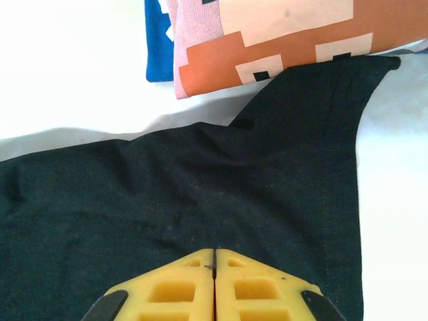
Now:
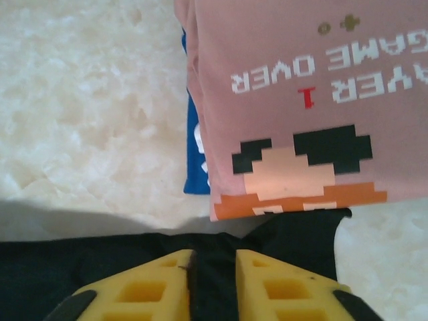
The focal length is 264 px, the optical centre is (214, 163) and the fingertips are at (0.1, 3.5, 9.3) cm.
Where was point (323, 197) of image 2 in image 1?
[351, 23]
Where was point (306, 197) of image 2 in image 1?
[322, 29]
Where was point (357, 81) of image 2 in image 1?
out of view
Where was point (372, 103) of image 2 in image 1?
out of view
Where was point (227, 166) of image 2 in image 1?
out of view
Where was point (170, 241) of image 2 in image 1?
[131, 145]
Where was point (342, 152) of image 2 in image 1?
out of view
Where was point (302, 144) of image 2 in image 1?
out of view
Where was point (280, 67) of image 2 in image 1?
out of view
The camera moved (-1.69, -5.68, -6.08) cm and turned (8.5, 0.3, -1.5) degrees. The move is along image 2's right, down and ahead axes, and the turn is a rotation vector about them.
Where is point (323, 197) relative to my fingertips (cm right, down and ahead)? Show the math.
Match in image 1: (351, 23)
Lens distortion: small
Corrected for the turn = (351, 23) rotated by (-8.5, -0.3, 1.5) degrees = (344, 73)
Parallax in y = 73 - 197 = -124 px
Pixels from centre = 73 - 163 = -90 px
Depth = (focal length * move down - pixels from centre * move ahead) / parallax = (264 * (-5.68) - (-90) * (-6.08)) / (-124) = (-1499.52 - 547.2) / (-124) = -2046.72 / (-124) = 16.5 cm
Right of the camera = (x - centre x) * depth / focal length = (323 - 214) * 16.5 / 264 = 6.8 cm
Down from the camera = (y - centre y) * depth / focal length = (197 - 163) * 16.5 / 264 = 2.1 cm
From the fingertips = (right, down, depth) - fingertips = (6.8, 2.1, 16.5) - (0.1, 3.5, 9.3) = (6.7, -1.4, 7.2) cm
Between the fingers? no
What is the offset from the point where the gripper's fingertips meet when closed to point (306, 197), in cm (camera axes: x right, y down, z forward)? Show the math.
Match in image 1: (322, 29)
Lens distortion: small
Corrected for the turn = (322, 29) rotated by (-8.5, -0.3, 1.5) degrees = (317, 78)
Parallax in y = 78 - 197 = -119 px
Pixels from centre = 78 - 163 = -85 px
Depth = (focal length * move down - pixels from centre * move ahead) / parallax = (264 * (-5.68) - (-85) * (-6.08)) / (-119) = (-1499.52 - 516.8) / (-119) = -2016.32 / (-119) = 16.9 cm
Right of the camera = (x - centre x) * depth / focal length = (306 - 214) * 16.9 / 264 = 5.9 cm
Down from the camera = (y - centre y) * depth / focal length = (197 - 163) * 16.9 / 264 = 2.2 cm
From the fingertips = (right, down, depth) - fingertips = (5.9, 2.2, 16.9) - (0.1, 3.5, 9.3) = (5.8, -1.3, 7.6) cm
Between the fingers? no
